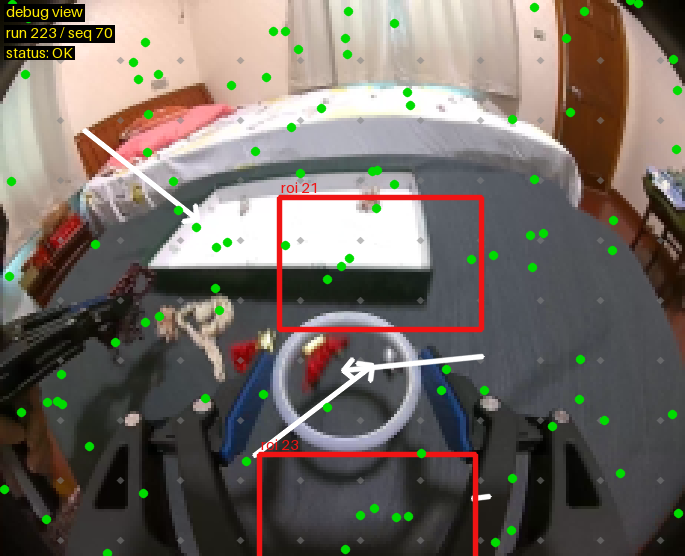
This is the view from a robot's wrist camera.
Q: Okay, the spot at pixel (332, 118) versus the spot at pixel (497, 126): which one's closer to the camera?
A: spot at pixel (497, 126)
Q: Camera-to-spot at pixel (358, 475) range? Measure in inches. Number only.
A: 5.1
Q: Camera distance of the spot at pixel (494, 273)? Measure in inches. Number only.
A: 9.2
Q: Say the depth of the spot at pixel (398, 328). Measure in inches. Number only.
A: 8.0
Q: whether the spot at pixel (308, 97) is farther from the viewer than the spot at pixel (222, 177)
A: yep
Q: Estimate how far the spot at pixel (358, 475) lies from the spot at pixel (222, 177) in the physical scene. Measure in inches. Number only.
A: 26.3
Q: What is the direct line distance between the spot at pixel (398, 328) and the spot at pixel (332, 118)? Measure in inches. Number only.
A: 20.8
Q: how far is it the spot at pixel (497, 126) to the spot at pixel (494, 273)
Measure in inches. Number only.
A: 16.9
